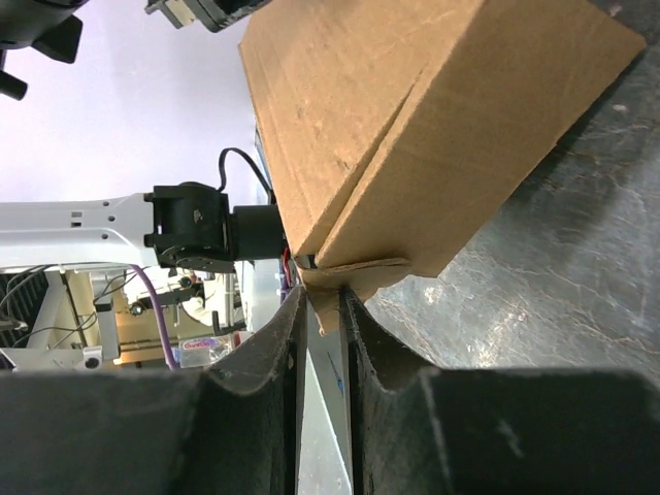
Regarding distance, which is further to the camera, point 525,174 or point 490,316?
point 490,316

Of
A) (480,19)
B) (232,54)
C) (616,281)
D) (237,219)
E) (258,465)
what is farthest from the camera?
(232,54)

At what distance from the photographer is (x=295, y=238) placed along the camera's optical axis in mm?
131

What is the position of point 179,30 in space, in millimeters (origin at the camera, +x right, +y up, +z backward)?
(-209, 307, -563)

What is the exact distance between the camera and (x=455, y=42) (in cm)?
8.2

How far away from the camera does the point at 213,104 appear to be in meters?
0.65

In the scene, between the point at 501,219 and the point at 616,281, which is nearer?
the point at 616,281

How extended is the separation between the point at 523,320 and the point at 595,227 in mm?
43

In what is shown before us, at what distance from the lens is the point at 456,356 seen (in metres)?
0.18

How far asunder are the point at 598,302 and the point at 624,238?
20mm

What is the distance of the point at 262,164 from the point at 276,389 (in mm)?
612

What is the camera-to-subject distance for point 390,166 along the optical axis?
0.333ft

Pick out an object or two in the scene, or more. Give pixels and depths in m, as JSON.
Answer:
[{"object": "box", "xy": [413, 134], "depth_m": 0.096}]

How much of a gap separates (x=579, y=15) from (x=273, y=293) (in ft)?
1.85

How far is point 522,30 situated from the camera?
8.4cm

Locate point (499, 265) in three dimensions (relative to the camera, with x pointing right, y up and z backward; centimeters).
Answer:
(6.6, -0.7, -15.4)

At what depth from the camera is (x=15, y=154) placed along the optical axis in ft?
1.98

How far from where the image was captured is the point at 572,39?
8.9 centimetres
